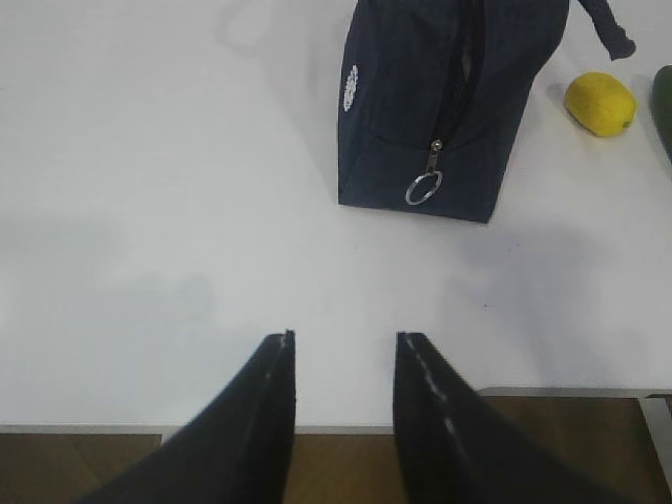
Teleop here, how wide is the lemon so I can set the jaws? 52 mm
Tell me how far into the scene the lemon sits, measured from the camera. 392 mm
